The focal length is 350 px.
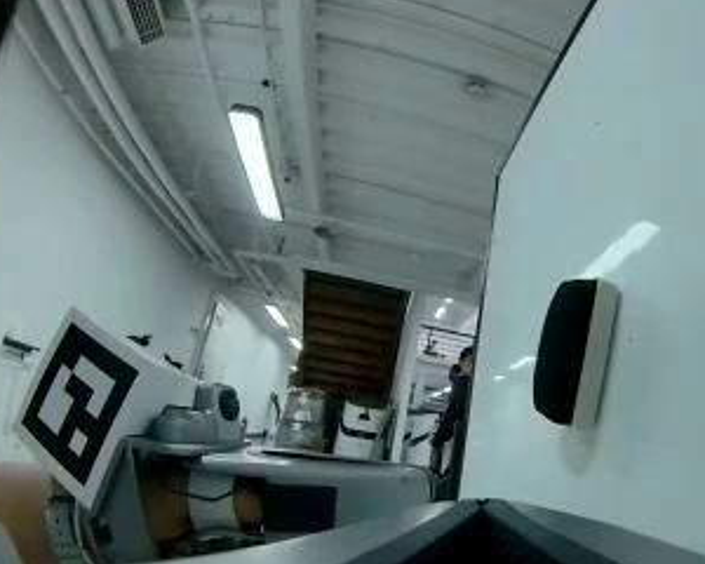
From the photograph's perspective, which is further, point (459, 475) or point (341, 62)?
point (341, 62)

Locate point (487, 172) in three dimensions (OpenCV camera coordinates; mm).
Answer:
(846, -752, 2231)

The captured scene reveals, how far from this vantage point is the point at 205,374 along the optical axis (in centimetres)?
454.9

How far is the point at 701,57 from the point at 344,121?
227.6cm

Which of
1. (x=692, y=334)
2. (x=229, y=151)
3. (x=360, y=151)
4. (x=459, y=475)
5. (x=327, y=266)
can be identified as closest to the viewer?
(x=692, y=334)

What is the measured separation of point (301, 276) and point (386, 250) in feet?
3.720

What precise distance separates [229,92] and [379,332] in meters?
3.213

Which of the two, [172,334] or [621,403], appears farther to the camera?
[172,334]

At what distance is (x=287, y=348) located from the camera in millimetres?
5403

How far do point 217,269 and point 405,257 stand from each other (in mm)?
2131

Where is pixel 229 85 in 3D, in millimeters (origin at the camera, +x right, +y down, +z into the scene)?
(-801, -1176, 2189)

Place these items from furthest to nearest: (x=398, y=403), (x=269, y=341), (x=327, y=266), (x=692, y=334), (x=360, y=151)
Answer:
1. (x=269, y=341)
2. (x=327, y=266)
3. (x=398, y=403)
4. (x=360, y=151)
5. (x=692, y=334)

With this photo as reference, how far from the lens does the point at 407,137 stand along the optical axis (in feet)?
7.246

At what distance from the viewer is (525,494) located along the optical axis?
274 mm

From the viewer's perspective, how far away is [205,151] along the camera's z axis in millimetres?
2869

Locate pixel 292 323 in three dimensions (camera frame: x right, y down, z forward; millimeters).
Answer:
(-803, 532, 4942)

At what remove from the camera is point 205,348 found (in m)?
4.511

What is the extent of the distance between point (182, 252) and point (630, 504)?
4.192 meters

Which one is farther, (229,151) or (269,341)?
(269,341)

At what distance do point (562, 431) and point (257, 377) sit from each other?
208.34 inches

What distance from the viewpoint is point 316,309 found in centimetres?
458.7

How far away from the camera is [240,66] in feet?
6.672

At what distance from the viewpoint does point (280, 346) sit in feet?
17.865
